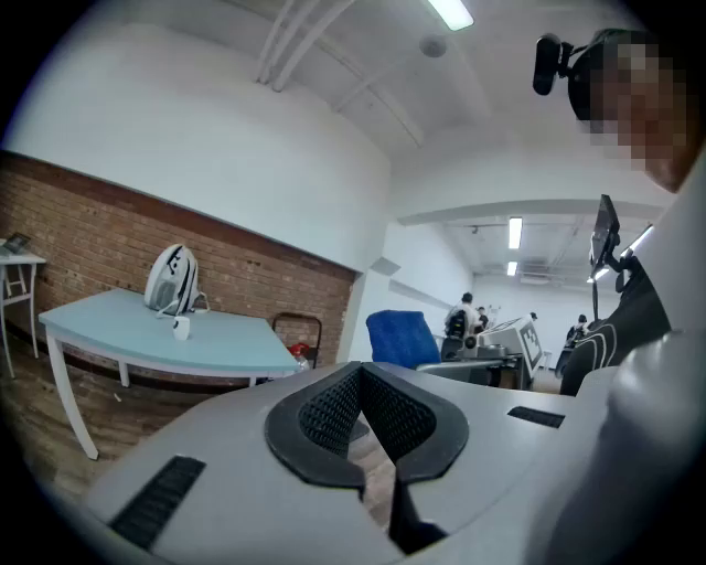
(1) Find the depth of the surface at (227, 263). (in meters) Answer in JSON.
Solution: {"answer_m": 1.117}
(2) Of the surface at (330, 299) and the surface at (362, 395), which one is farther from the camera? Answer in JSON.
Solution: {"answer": "surface at (330, 299)"}
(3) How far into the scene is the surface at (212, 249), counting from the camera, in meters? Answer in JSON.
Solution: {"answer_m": 1.026}
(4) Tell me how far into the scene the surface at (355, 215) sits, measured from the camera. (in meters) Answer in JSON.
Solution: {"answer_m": 1.765}
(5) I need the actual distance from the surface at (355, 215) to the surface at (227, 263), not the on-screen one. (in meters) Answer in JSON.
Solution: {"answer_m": 1.327}
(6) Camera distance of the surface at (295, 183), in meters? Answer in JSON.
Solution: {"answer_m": 1.289}
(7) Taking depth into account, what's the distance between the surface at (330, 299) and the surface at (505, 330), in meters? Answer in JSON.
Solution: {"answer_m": 1.729}
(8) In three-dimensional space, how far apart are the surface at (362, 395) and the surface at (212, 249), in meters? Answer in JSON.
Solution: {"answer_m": 1.482}
